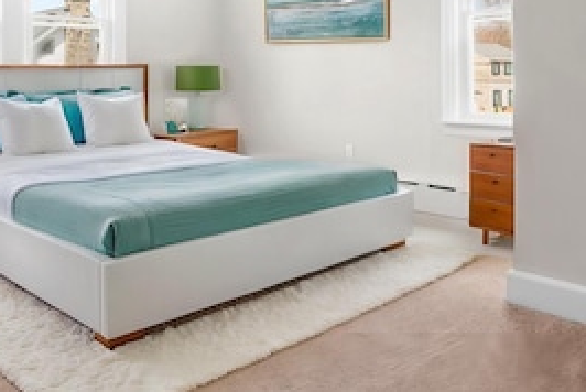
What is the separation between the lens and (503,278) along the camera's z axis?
360cm

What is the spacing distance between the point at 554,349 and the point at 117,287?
1788 millimetres

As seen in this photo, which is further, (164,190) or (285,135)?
(285,135)

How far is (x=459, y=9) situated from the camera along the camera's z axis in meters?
4.69

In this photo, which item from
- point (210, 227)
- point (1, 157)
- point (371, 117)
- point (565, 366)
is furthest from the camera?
point (371, 117)

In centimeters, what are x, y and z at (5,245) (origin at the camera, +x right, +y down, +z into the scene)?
(-145, 23, 356)

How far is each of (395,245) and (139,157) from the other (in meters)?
1.80

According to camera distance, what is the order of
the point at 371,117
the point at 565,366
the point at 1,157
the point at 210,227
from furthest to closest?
the point at 371,117
the point at 1,157
the point at 210,227
the point at 565,366

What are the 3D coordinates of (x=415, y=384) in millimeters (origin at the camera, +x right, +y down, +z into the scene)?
(457, 675, 2522)

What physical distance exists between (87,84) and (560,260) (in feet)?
13.5

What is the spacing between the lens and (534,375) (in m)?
2.52

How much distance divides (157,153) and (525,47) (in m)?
2.75

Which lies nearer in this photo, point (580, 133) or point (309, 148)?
point (580, 133)

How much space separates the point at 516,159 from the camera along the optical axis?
309 cm

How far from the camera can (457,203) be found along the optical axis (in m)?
4.88

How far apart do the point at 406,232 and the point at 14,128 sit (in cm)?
270

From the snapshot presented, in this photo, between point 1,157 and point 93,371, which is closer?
point 93,371

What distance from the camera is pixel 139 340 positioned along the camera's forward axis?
2957 millimetres

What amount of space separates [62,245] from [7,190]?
0.76 m

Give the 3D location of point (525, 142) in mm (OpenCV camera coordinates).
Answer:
(1103, -260, 3041)

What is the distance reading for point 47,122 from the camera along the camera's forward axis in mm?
4643

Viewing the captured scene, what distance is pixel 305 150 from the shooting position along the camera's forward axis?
5937mm

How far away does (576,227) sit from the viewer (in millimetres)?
2916
